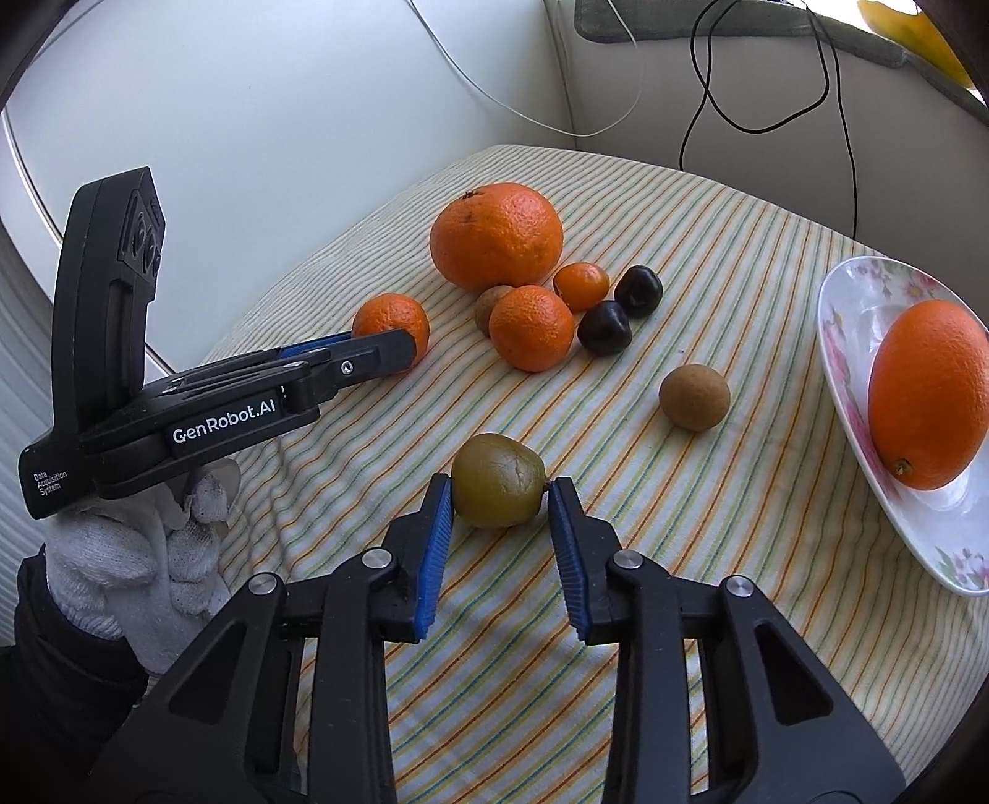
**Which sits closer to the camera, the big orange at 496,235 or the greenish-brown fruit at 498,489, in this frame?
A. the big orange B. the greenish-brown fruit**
B.

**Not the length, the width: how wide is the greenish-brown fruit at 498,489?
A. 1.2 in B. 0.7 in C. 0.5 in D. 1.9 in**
A.

